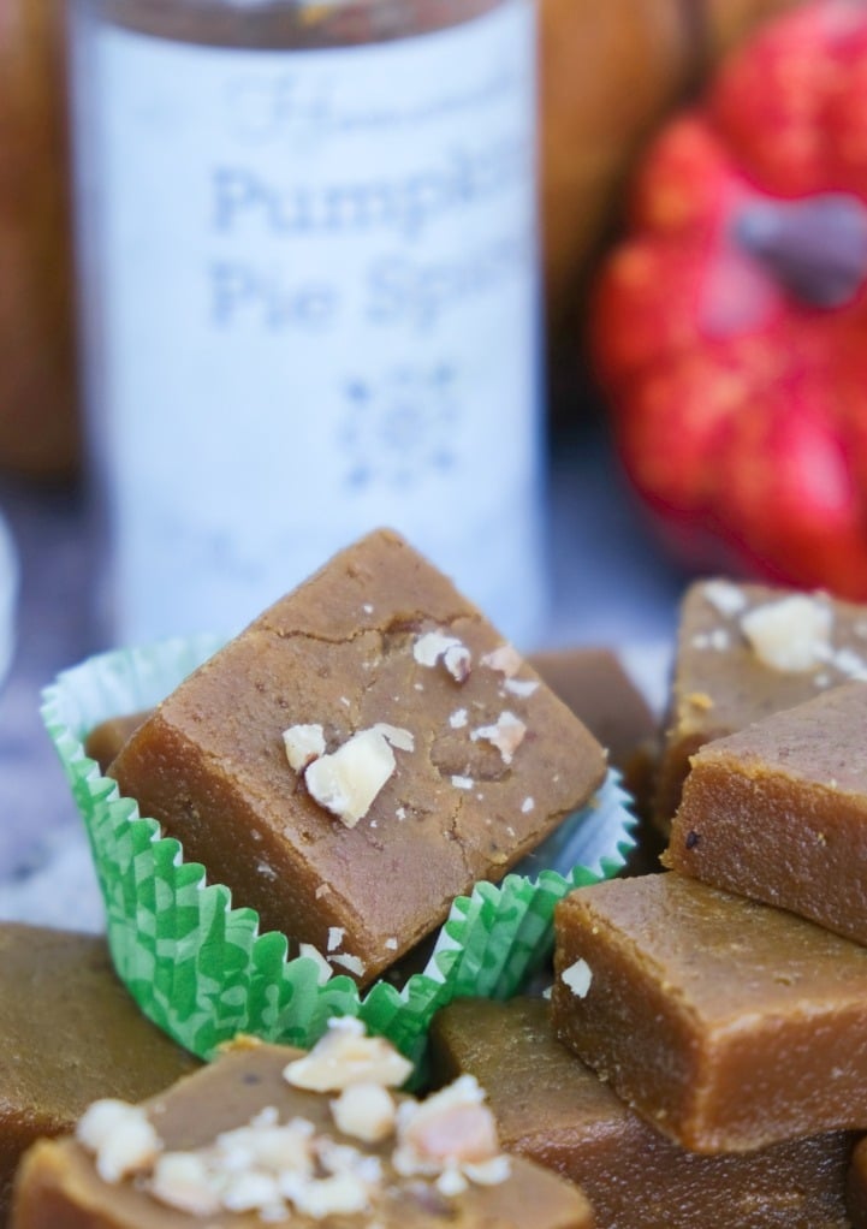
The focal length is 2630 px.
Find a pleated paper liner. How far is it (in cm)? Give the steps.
Position in the image: (229, 945)
Endpoints: (91, 837), (534, 969)
Apparent size = sqrt((534 - 91)**2 + (969 - 837)**2) = 462 px
Real size ~ 3.7 cm
Depth = focal length * real size / apparent size = 2630 * 3.7 / 462 = 21.1 cm
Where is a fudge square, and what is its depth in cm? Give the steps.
Position in the image: (362, 759)
Endpoints: (141, 806), (568, 711)
Apparent size = sqrt((568 - 141)**2 + (806 - 711)**2) = 437 px
Real size ~ 3.4 cm
Depth = focal length * real size / apparent size = 2630 * 3.4 / 437 = 20.5 cm
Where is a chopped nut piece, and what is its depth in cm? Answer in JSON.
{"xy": [348, 1061], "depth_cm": 18.7}
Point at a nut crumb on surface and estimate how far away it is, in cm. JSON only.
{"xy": [352, 776], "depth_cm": 20.1}
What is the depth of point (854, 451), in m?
0.29
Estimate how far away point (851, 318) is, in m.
0.29
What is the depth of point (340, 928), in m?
0.20
